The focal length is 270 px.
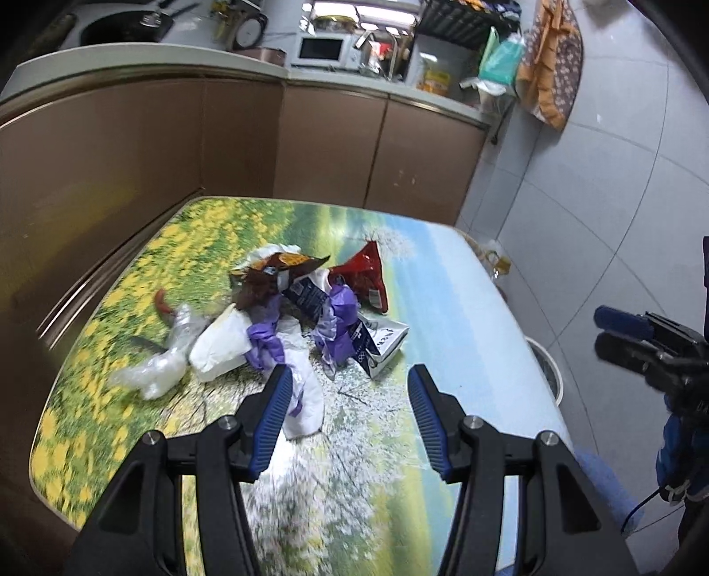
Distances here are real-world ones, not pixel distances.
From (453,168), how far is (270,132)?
2.653 feet

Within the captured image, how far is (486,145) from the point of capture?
925mm

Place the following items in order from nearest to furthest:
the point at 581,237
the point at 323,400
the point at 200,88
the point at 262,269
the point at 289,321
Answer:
the point at 323,400 → the point at 262,269 → the point at 289,321 → the point at 200,88 → the point at 581,237

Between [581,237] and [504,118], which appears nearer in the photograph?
[581,237]

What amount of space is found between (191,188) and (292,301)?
0.54 m

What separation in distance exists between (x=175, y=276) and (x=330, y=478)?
300 mm

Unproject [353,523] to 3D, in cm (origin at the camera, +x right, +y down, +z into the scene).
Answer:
(0.2, 16.3, 14.7)

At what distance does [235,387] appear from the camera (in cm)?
21.6

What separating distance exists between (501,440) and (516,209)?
1.13 m

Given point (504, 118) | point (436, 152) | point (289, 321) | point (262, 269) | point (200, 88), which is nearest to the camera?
point (262, 269)

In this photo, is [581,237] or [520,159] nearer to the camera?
[581,237]

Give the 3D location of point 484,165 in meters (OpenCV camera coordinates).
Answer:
(0.569, -0.564, 0.959)

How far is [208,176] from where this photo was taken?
0.63 metres

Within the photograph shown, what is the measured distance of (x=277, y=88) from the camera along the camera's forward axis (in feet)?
2.74

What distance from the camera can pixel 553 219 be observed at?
0.68 metres

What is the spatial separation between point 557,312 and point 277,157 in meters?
1.26

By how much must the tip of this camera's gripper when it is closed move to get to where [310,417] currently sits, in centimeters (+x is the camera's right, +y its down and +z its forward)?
(-3.2, 6.2, 7.4)

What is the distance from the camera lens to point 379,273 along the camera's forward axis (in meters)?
0.30

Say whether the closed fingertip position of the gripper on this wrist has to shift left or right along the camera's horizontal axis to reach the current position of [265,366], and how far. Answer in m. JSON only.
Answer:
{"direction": "left", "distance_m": 0.070}

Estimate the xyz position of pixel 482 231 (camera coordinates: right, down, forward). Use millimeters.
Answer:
(572, -292, 1059)

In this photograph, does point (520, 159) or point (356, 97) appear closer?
point (520, 159)

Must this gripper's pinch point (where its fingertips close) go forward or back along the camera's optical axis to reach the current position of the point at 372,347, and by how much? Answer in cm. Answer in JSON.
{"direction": "forward", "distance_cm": 10.7}

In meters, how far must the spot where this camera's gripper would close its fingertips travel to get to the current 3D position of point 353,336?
0.13

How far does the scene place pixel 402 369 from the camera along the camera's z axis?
264 millimetres

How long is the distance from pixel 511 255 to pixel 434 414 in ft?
3.49

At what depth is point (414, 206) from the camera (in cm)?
120.4

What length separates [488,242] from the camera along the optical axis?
3.394 feet
